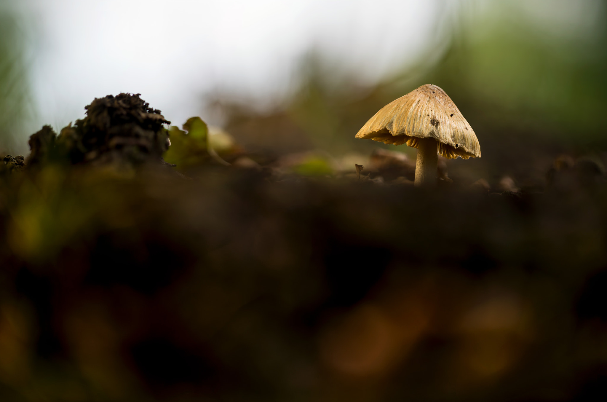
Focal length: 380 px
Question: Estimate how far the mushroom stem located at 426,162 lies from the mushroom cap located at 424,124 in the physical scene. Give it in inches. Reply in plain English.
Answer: It comes to 0.6 in.

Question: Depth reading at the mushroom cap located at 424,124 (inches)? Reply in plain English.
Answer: 3.8 in or so.

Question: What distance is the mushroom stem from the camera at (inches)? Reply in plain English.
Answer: Approximately 4.3 in.

